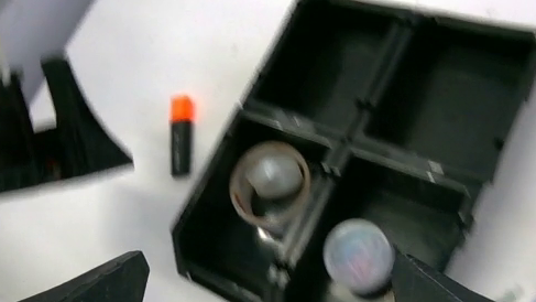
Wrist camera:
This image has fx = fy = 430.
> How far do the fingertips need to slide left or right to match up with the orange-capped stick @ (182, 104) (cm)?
left by 12.3
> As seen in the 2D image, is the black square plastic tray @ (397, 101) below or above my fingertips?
above
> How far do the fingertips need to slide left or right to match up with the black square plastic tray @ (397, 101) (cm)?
right by 11.7
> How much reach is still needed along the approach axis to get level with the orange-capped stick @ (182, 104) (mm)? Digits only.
363
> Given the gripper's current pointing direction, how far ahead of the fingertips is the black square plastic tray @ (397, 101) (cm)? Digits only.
27.7
